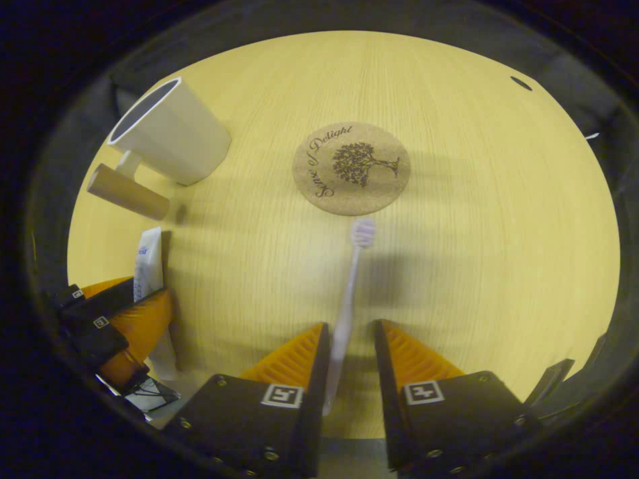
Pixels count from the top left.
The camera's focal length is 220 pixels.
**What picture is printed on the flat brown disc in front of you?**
A dark tree

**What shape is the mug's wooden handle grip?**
It is a straight, rod-like cylinder.

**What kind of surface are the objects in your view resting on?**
A light wood-grain tabletop

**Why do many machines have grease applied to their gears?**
Grease reduces friction and wear between the gear teeth as they move against each other.

**Estimate the true distance between the coaster located at (350,169) and the toothbrush located at (350,292). In centimetres, please.**
11.2 centimetres

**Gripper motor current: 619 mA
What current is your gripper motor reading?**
619 mA

**The point at (508,255) vs the point at (354,131), which is nearer the lens?**
the point at (508,255)

